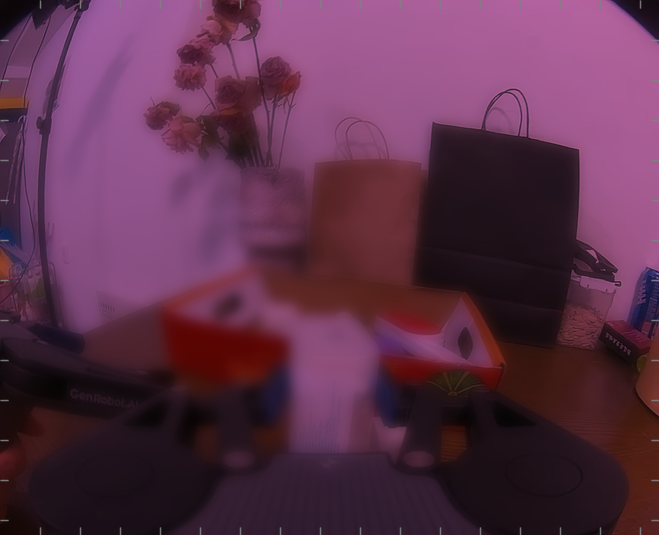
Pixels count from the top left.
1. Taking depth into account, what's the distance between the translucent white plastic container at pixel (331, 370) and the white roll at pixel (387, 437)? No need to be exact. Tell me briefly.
About 10 cm apart.
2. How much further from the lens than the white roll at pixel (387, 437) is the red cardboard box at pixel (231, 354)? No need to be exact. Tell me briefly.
9 cm more distance.
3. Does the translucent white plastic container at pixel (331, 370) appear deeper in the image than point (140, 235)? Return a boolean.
False
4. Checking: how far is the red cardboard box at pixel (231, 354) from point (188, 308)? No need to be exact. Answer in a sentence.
I'd say 10 cm.
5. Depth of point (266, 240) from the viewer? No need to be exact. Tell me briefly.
Close to 52 cm.
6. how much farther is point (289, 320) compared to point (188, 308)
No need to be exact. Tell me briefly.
8 cm, approximately.
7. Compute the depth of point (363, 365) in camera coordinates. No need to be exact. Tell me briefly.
11 cm or so.
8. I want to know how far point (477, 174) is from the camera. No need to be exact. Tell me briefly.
40 cm from the camera.
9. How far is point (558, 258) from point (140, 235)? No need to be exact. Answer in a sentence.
It comes to 106 cm.
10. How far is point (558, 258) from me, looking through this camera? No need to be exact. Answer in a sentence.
The camera is 37 cm from point (558, 258).
